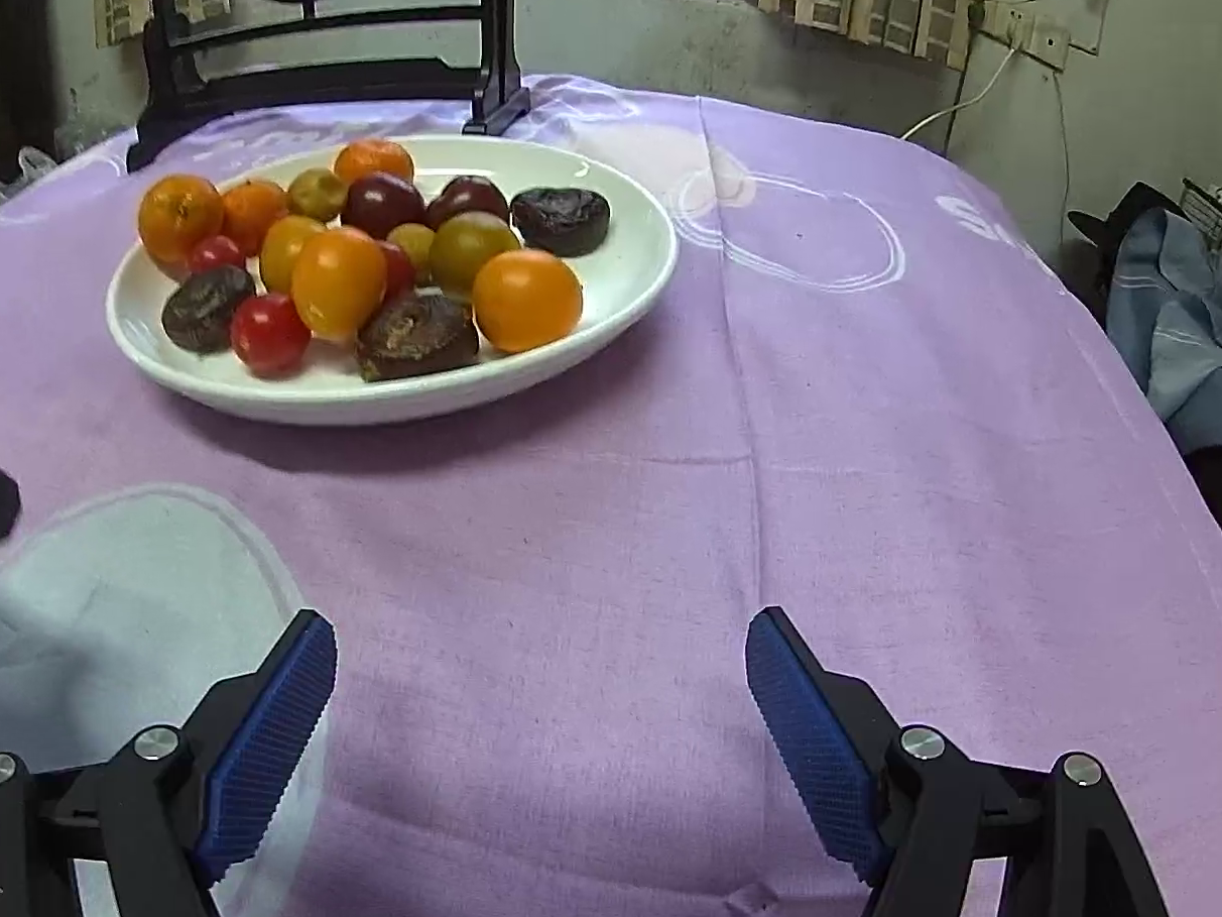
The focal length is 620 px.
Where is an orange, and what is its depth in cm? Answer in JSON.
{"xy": [184, 209], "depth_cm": 23.6}
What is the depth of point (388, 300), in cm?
21.2
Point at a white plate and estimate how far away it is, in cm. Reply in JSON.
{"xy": [637, 249], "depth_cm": 27.2}
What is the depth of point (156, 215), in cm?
23.3
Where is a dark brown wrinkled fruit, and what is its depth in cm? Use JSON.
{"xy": [424, 331], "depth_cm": 19.9}
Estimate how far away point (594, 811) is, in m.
0.125
